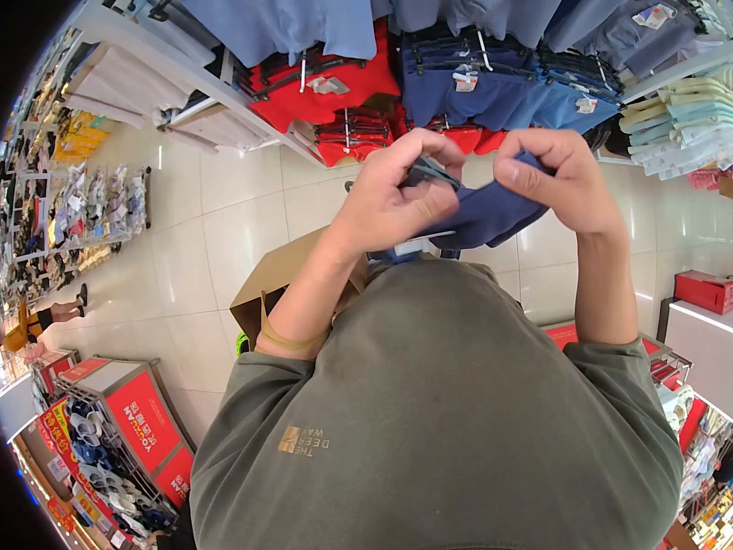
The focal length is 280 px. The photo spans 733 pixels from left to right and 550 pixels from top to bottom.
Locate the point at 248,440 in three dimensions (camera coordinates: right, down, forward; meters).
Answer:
(-0.106, 0.137, 0.194)

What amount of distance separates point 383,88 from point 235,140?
0.538 m

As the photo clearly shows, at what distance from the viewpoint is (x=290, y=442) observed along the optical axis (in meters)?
0.176

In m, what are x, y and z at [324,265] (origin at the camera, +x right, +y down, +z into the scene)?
(-0.041, -0.009, 0.271)

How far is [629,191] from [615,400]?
1871mm

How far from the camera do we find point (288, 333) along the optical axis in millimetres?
305

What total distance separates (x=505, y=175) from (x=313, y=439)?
0.753ft

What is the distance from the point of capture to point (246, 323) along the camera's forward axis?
42.6 centimetres

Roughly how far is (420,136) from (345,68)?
1.683ft

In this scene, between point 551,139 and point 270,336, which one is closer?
point 551,139

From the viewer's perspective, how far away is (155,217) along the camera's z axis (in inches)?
64.36

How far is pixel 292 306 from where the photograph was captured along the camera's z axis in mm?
298

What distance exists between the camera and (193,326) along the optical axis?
1.770 metres

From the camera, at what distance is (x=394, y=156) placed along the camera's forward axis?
7.91 inches

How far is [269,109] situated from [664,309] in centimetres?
267.3

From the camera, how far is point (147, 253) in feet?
5.656

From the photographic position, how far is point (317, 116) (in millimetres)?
747

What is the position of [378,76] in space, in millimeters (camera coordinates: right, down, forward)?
(10, -514, 598)

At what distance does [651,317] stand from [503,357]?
91.41 inches
